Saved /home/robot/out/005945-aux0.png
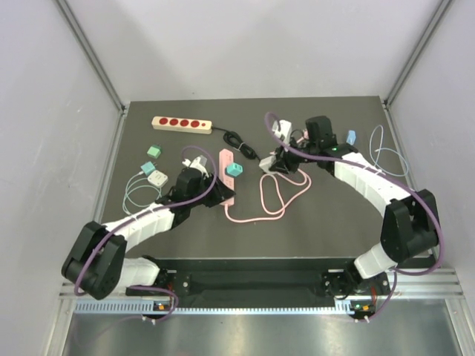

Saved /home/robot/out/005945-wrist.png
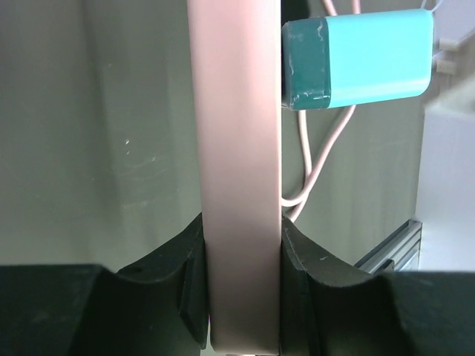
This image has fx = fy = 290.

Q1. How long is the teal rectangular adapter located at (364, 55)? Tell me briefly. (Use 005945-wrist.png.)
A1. My estimate is 4.5 cm.

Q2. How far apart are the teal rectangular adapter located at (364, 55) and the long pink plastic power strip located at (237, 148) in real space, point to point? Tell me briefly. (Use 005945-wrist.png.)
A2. Somewhere around 4.6 cm.

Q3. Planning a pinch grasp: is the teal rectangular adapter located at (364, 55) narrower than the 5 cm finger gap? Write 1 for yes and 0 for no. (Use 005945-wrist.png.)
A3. 1

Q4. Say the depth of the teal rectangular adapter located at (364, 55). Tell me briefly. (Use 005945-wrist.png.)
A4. Estimated at 8.4 cm.

